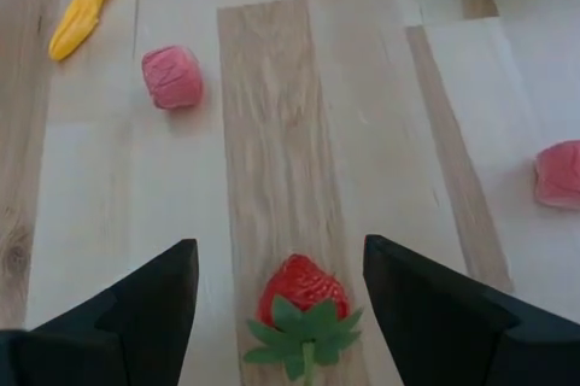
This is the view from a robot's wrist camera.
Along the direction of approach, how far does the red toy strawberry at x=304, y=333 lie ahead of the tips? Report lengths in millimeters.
8 millimeters

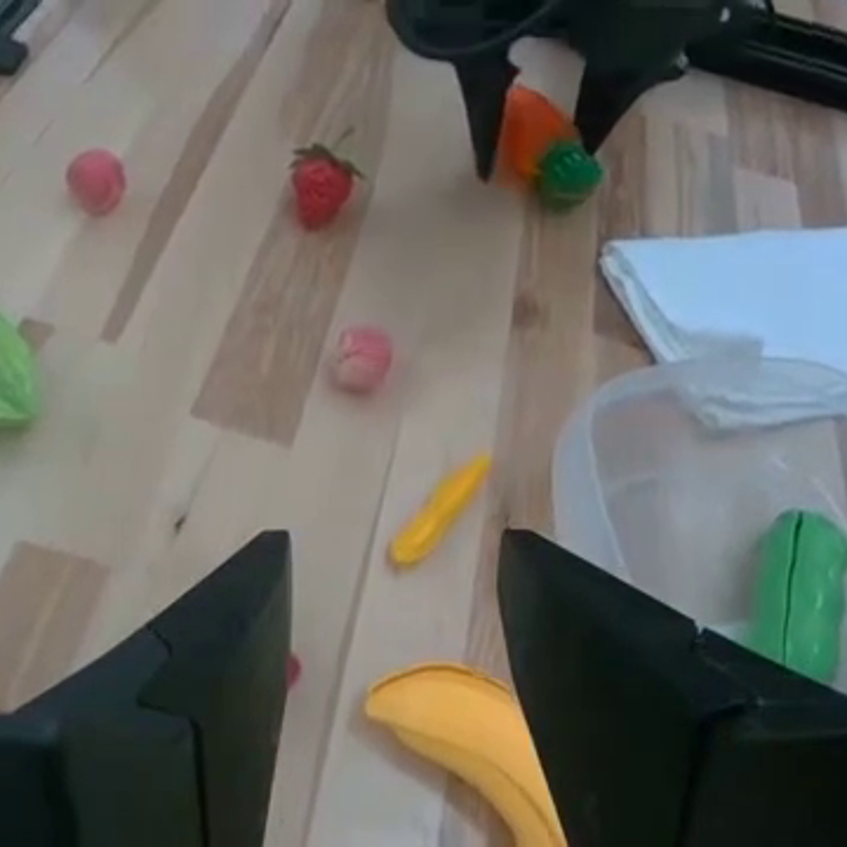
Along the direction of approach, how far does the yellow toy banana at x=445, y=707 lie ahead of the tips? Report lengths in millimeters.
113 millimeters

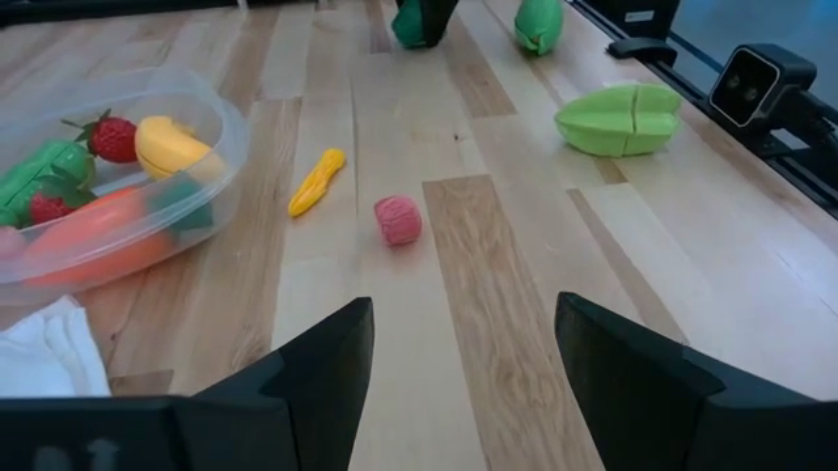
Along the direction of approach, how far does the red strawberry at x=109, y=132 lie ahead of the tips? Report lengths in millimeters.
203 millimeters

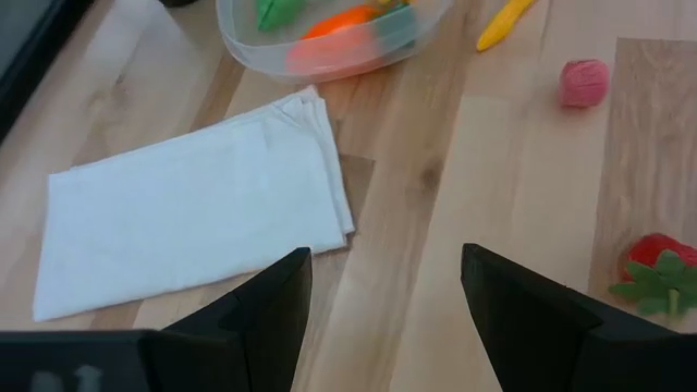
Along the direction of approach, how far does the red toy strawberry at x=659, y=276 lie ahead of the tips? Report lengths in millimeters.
43 millimeters

